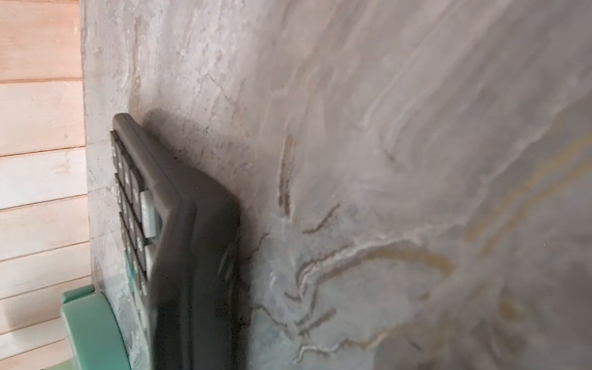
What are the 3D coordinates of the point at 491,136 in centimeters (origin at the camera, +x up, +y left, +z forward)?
(0.7, -3.2, 6.8)

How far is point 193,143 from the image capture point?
158mm

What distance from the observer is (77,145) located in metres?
0.364

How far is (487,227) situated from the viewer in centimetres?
7.2

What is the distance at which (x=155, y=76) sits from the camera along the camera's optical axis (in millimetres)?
174

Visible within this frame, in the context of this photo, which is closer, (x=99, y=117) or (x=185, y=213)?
(x=185, y=213)

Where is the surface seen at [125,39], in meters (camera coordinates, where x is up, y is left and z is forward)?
(0.070, 0.088, 0.197)

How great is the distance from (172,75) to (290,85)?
0.254ft

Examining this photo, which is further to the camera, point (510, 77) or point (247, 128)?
point (247, 128)

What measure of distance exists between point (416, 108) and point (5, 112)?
347mm

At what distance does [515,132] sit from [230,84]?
0.283 feet

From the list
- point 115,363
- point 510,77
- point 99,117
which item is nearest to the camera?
point 510,77

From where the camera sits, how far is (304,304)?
4.69 inches

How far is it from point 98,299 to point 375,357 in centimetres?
36.6

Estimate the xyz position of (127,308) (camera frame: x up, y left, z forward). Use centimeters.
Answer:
(-9.5, 14.0, 31.7)

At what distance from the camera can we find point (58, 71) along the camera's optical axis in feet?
1.002

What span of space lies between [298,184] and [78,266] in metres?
0.480

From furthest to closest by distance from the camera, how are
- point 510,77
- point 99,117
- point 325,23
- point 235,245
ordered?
point 99,117 > point 235,245 > point 325,23 > point 510,77

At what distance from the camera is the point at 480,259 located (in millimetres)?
74

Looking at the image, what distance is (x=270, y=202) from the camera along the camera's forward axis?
12.3 centimetres

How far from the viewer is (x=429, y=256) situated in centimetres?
8.2

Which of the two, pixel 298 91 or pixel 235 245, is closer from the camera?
pixel 298 91

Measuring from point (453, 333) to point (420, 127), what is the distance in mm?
39
